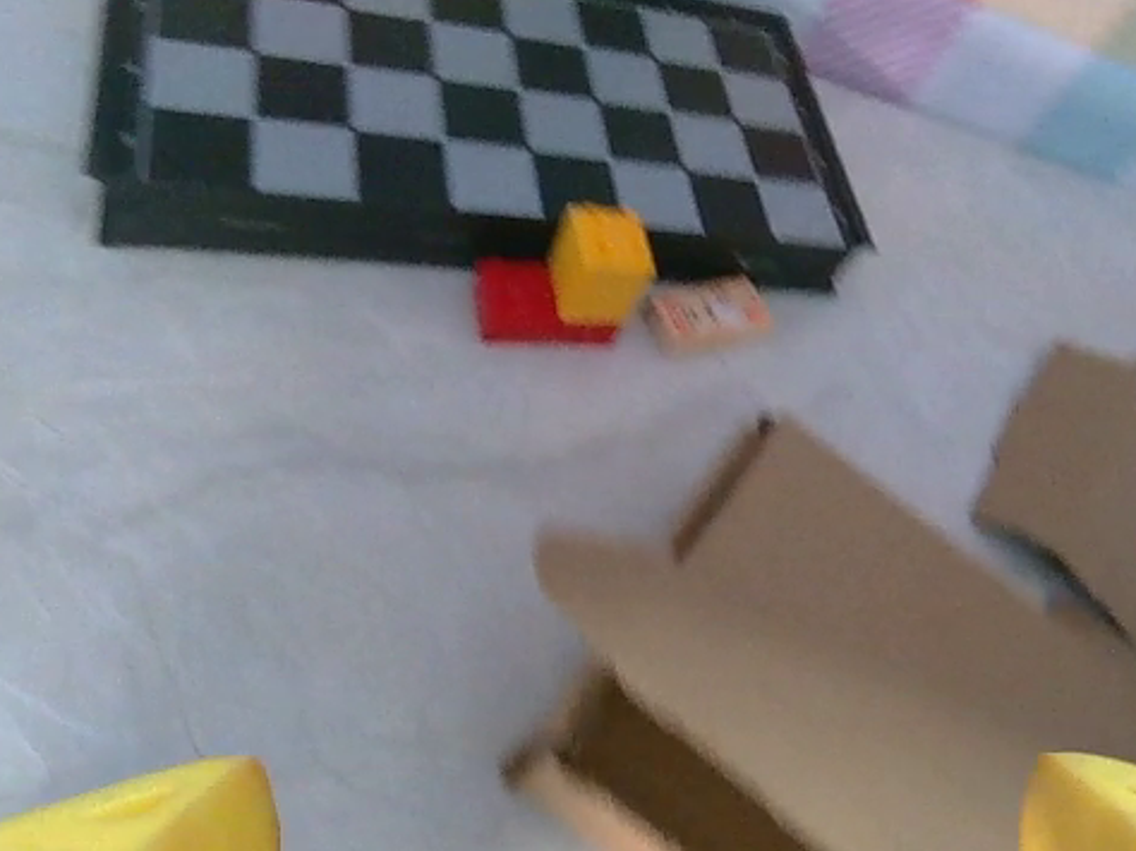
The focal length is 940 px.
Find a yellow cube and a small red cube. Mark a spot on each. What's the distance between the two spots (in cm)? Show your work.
Yellow cube: pixel (597, 262), depth ≈ 39.2 cm
Small red cube: pixel (514, 291), depth ≈ 41.8 cm
Difference across the image ≈ 3.9 cm
Depth difference = 41.8 − 39.2 = 2.6 cm
Distance = √(difference across the image² + depth difference²) = √(3.9² + 2.6²) = 4.7 cm
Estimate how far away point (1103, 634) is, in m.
0.462
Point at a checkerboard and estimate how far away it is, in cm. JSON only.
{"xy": [327, 75], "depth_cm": 41.4}
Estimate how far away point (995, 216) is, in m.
0.607
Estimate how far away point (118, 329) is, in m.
0.368
